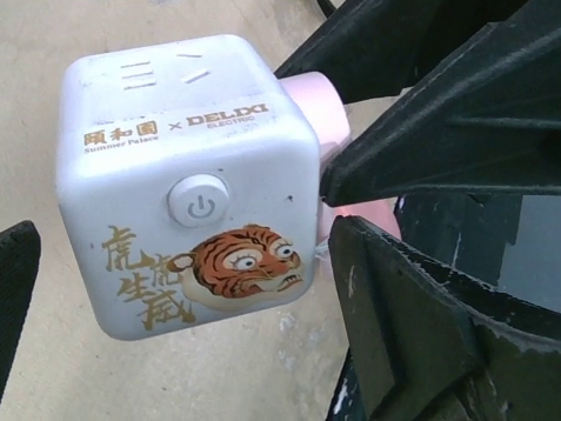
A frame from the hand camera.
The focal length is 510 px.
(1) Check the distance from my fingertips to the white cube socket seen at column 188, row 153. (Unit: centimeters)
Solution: ~5.5 centimeters.
